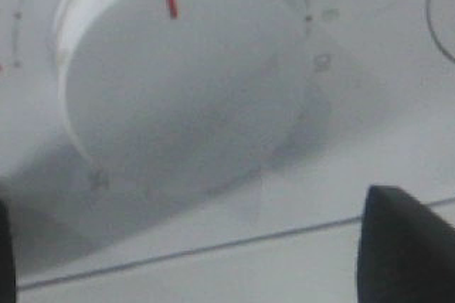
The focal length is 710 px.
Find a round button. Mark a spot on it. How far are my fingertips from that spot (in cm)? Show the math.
Where the fingertips would meet: pixel (171, 246), depth ≈ 12.0 cm
Round button: pixel (180, 48), depth ≈ 9.6 cm
Forward = object depth - fingertip depth = 9.6 - 12.0 = -2.4 cm
Right of the fingertips ≈ 0.1 cm
Down from the fingertips ≈ -3.3 cm
Distance = sqrt(forward^2 + right^2 + down^2) = sqrt((-2.4)^2 + 0.1^2 + (-3.3)^2) = 4.1 cm
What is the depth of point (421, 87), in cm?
12.5
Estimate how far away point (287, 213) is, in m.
0.13
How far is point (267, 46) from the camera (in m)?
0.10
